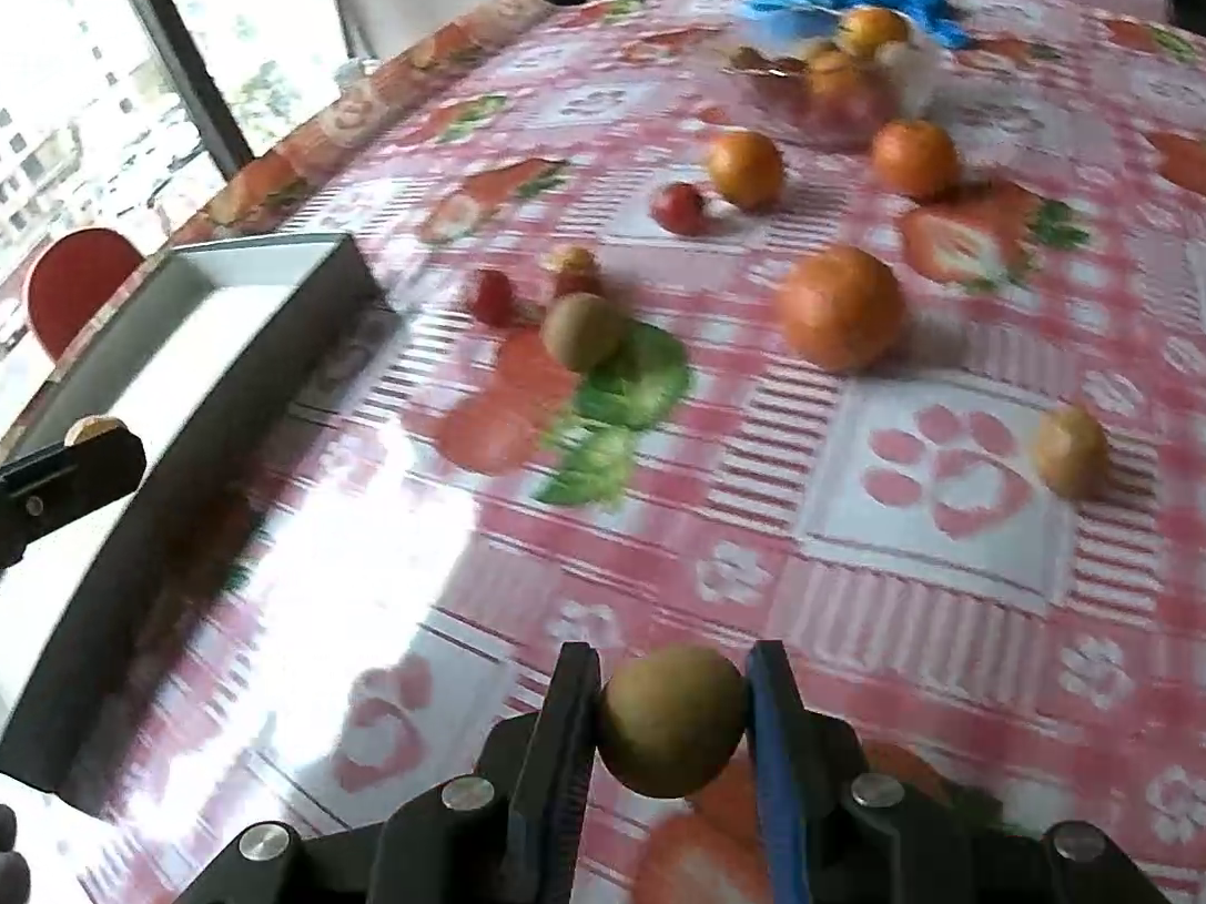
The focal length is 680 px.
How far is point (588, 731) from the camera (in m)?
0.097
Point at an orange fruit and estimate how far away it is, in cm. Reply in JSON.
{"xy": [841, 307], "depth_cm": 18.8}
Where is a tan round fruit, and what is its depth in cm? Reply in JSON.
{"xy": [583, 327], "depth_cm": 22.0}
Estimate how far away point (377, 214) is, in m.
0.373
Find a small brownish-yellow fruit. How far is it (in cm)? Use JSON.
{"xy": [675, 703], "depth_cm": 10.1}
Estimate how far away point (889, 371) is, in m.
0.207
